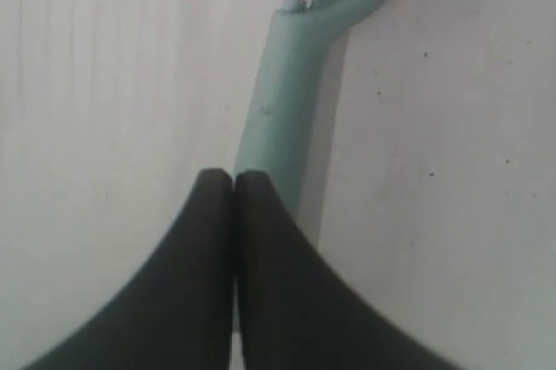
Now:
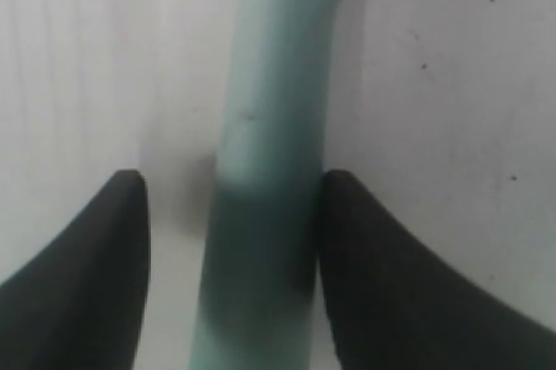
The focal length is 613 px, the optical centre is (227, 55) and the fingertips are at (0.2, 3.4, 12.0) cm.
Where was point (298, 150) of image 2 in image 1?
[294, 142]
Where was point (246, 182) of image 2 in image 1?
[258, 159]
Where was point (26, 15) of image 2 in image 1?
[127, 33]
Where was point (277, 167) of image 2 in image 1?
[278, 153]
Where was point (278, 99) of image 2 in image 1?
[284, 107]
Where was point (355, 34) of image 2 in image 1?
[337, 69]
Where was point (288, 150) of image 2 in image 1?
[287, 143]
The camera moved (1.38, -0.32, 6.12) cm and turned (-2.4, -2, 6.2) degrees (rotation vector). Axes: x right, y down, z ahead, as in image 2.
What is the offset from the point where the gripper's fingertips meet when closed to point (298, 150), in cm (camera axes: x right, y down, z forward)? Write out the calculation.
In image 1: (294, 142)
Lens distortion: small
With the camera's turn undone = (294, 142) rotated by (2.4, 2, -6.2) degrees = (323, 107)
Parallax in y = 107 - 150 = -43 px
Pixels from centre = 107 - 55 = 52 px
Depth = (focal length × move down - pixels from centre × move ahead) / parallax = (613 × (-0.32) - 52 × 6.12) / (-43) = (-196.16 - 318.24) / (-43) = -514.4 / (-43) = 12.0 cm
Right of the camera = (x - centre x) × depth / focal length = (298 - 227) × 12.0 / 613 = 1.4 cm
Down from the camera = (y - centre y) × depth / focal length = (150 - 55) × 12.0 / 613 = 1.9 cm
Offset = (right, down, depth) - fingertips = (1.4, 1.9, 12.0) - (0.2, 3.4, 12.0) = (1.2, -1.5, 0.0) cm
Would closing now pinch that exact spot? maybe
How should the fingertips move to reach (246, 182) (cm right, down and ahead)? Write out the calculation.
In image 1: (258, 159)
Lens distortion: small
With the camera's turn undone = (258, 159) rotated by (2.4, 2, -6.2) degrees = (289, 128)
Parallax in y = 128 - 182 = -54 px
Pixels from centre = 128 - 55 = 73 px
Depth = (focal length × move down - pixels from centre × move ahead) / parallax = (613 × (-0.32) - 73 × 6.12) / (-54) = (-196.16 - 446.76) / (-54) = -642.92 / (-54) = 11.9 cm
Right of the camera = (x - centre x) × depth / focal length = (246 - 227) × 11.9 / 613 = 0.4 cm
Down from the camera = (y - centre y) × depth / focal length = (182 - 55) × 11.9 / 613 = 2.5 cm
Offset = (right, down, depth) - fingertips = (0.4, 2.5, 11.9) - (0.2, 3.4, 12.0) = (0.2, -0.9, -0.1) cm
Would closing now pinch that exact spot? yes
